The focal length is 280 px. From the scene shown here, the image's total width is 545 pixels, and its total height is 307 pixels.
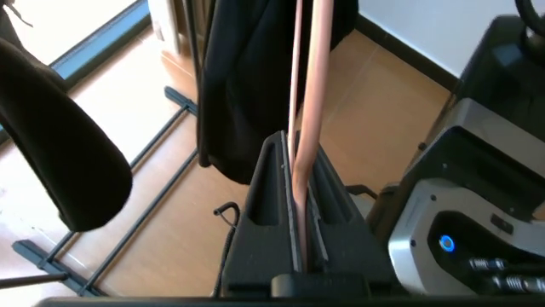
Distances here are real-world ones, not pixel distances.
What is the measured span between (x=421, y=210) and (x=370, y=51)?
134.9 cm

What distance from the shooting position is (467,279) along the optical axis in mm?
296

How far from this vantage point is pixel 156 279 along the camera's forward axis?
0.95 m

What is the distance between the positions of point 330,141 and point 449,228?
36.78 inches

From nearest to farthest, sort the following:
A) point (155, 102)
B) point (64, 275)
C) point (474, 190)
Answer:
1. point (474, 190)
2. point (64, 275)
3. point (155, 102)

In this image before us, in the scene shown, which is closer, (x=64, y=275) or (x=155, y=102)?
(x=64, y=275)

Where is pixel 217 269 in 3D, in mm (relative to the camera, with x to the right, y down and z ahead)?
(-188, 417, 992)

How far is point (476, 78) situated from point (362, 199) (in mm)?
613

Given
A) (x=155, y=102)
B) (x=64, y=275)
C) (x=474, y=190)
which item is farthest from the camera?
(x=155, y=102)

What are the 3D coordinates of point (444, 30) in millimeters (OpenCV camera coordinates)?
(785, -556, 1236)

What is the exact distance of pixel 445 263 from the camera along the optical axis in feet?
0.99

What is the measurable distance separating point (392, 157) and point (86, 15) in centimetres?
151.9

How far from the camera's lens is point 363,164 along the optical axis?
4.004 ft

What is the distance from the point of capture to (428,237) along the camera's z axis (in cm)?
30.6

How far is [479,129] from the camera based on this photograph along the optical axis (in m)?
0.35

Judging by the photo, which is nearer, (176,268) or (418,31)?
(176,268)

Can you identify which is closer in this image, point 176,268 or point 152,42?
point 176,268

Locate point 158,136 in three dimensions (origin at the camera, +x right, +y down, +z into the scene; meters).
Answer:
(-0.450, -0.072, 1.122)

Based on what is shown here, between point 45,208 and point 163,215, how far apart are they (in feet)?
1.34

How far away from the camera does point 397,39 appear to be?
1.39m

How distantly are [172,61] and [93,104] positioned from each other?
0.38 m

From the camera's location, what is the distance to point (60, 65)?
1138 mm

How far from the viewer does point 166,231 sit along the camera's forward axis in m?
1.01
